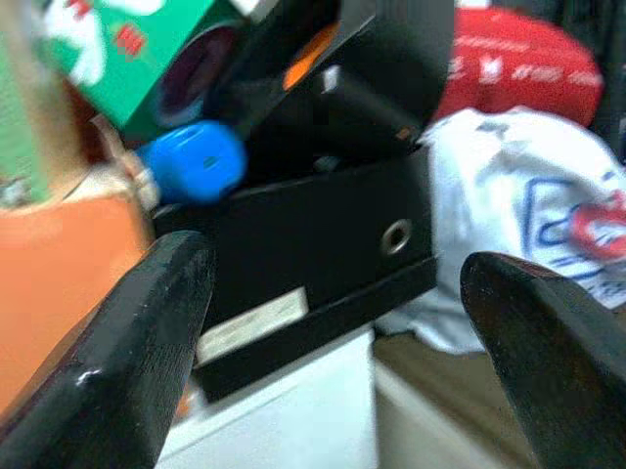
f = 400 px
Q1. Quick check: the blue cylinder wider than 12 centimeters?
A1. no

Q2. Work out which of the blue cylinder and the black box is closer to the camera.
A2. the blue cylinder

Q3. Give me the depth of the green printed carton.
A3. 26.9 centimeters

